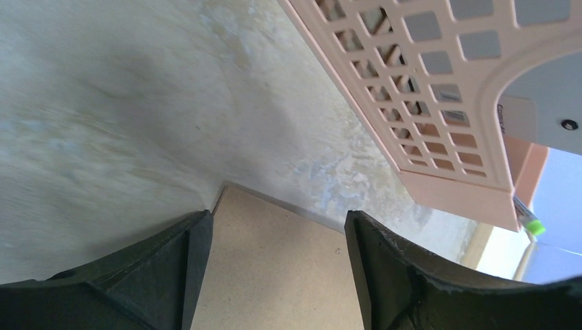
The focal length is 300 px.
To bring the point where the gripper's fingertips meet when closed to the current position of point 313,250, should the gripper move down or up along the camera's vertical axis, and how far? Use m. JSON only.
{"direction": "down", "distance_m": 0.034}

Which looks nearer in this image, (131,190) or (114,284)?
(114,284)

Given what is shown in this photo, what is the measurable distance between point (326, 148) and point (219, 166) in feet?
0.253

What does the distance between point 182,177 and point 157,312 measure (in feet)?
0.211

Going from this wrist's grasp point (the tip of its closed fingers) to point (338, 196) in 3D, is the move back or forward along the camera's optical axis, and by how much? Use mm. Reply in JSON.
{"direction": "forward", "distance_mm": 68}

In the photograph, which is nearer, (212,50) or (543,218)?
(212,50)

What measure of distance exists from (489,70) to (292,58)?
0.097 metres

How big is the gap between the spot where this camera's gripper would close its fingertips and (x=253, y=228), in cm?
3.1

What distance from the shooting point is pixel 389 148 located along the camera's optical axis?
0.232 metres

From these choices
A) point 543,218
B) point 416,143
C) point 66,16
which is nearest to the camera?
point 66,16

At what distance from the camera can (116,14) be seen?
0.111 metres

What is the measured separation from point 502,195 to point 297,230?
0.142 meters

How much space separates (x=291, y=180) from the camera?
0.184 metres

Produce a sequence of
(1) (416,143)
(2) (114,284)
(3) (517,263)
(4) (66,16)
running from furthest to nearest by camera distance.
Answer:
(3) (517,263)
(1) (416,143)
(4) (66,16)
(2) (114,284)

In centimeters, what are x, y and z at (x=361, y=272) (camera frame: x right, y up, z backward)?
(2.9, -4.5, -12.8)

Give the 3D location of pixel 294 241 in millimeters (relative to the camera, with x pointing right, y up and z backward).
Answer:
(0, -49, -197)

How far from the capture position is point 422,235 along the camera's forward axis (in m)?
0.322

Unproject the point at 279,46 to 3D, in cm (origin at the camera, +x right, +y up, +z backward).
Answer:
(-0.9, 6.6, -16.0)

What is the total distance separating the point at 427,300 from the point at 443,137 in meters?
0.141

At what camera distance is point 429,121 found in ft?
0.581

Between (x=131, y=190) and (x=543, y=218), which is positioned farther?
(x=543, y=218)

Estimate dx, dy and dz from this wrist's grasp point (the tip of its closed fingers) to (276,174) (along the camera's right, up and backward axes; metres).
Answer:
(-0.003, 0.021, -0.027)

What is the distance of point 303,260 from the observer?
0.206m

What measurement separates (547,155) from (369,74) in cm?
19.0

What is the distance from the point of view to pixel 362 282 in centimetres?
12.8

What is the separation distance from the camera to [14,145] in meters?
0.100

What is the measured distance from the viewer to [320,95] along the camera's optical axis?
0.186 m
